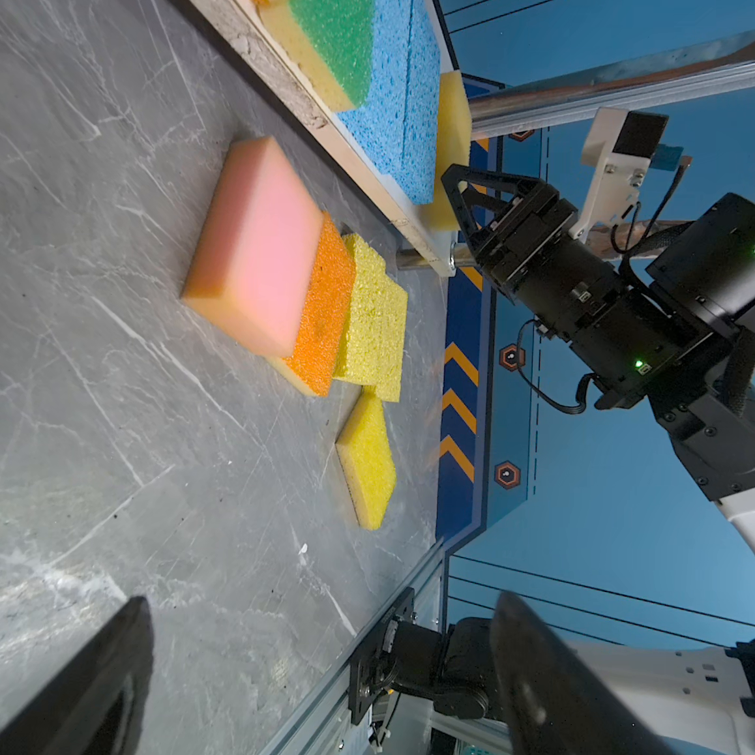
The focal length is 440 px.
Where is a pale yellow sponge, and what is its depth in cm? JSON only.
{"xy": [372, 340], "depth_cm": 43.2}
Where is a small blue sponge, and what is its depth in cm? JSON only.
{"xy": [377, 122], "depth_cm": 25.9}
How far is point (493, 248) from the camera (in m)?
0.325
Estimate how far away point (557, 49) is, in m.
0.664
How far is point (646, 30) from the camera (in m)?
0.614
